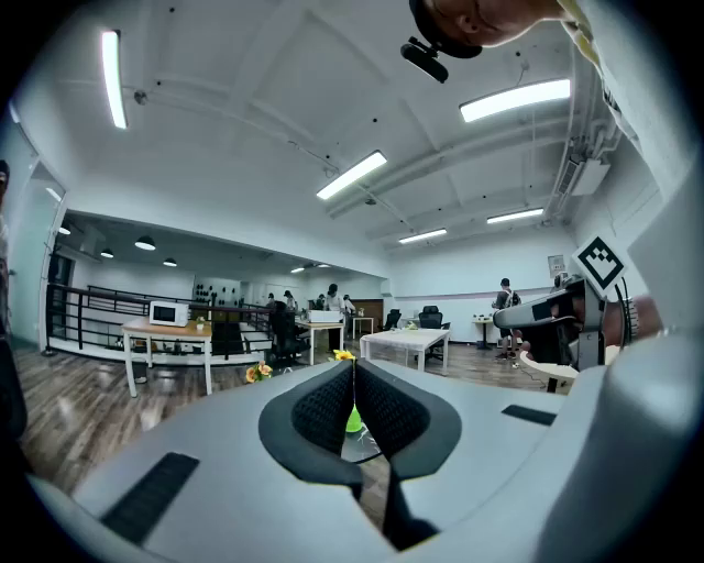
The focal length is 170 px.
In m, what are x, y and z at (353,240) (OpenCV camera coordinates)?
(0.067, -1.173, 4.877)

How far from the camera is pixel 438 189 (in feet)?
10.324

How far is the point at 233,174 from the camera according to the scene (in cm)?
243.6

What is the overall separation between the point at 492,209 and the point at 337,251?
4002mm

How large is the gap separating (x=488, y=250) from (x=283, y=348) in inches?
215.88

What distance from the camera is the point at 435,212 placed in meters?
3.928

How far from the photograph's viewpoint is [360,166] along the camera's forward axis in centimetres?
190.8

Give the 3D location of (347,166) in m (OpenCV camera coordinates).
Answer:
(-0.084, -2.188, 2.856)

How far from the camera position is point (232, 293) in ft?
13.660

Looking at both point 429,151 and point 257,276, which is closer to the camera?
point 429,151

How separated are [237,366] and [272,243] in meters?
2.393

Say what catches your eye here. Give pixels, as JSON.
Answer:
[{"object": "green cup", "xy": [353, 418]}]

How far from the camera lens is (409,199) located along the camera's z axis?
360.1 cm

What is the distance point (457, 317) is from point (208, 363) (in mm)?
5550

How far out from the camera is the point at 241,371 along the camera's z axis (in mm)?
2202

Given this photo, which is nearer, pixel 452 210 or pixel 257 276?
pixel 452 210

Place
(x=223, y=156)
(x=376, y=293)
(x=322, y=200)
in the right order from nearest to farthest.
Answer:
1. (x=223, y=156)
2. (x=322, y=200)
3. (x=376, y=293)

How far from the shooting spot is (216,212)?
2325 mm
